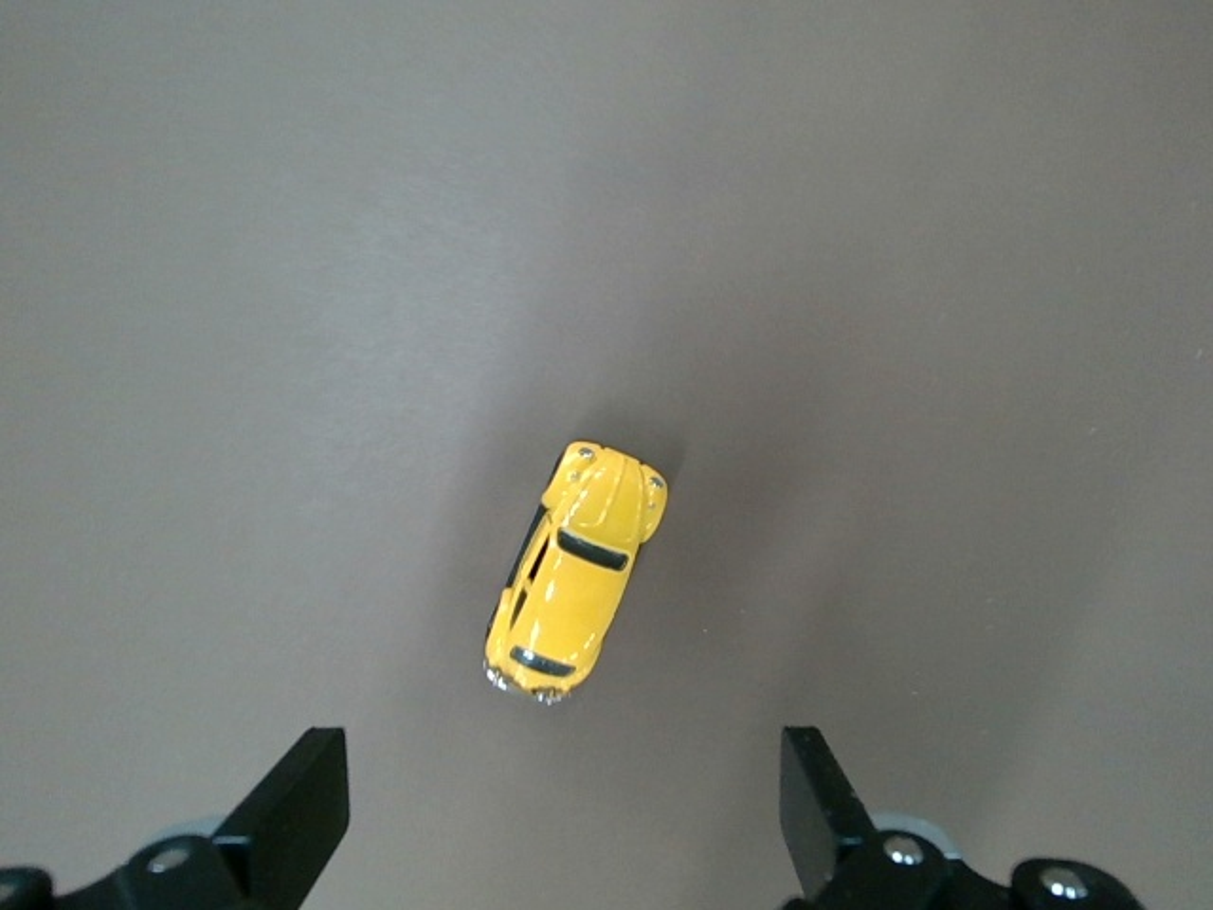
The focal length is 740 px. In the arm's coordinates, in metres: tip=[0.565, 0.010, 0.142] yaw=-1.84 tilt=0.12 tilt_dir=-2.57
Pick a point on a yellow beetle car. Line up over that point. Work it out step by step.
Yellow beetle car: pixel (599, 512)
Going straight down, the gripper lands at: (556, 571)
Offset right in the image ≈ 0.017 m
Offset up in the image ≈ 0.022 m
Image right, in the arm's axes = (cos(yaw), sin(yaw)) = (cos(-1.84), sin(-1.84)) = (-0.266, -0.964)
Image up, in the arm's axes = (-sin(yaw), cos(yaw)) = (0.964, -0.266)
Move = offset right × image right + offset up × image up = 0.017 × (-0.266, -0.964) + 0.022 × (0.964, -0.266) = (0.017, -0.022) m
New position = tip + move = (0.565, 0.010) + (0.017, -0.022) = (0.582, -0.012) m
Length of the move = √(0.017² + (-0.022)²) = 0.028 m
Lined up before the move (within 0.02 m)? 0.028 ≥ 0.02, so no
